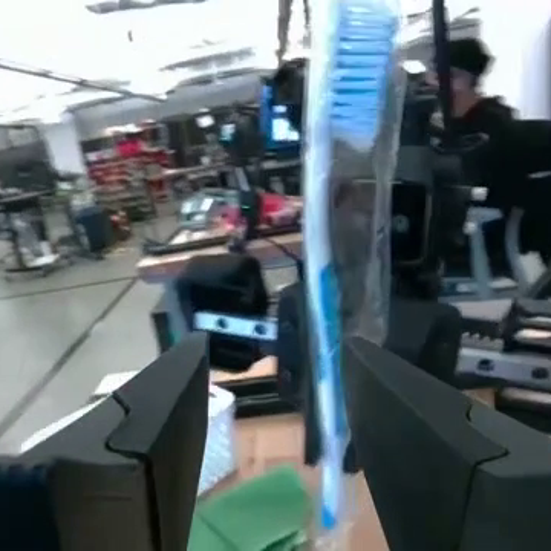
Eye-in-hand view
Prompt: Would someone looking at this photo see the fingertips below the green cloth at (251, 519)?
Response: no

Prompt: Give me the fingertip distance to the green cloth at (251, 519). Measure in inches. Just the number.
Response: 16.2

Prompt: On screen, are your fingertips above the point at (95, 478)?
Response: yes

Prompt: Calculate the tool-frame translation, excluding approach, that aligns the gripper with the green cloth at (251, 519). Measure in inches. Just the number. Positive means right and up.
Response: 0.3, -12.4

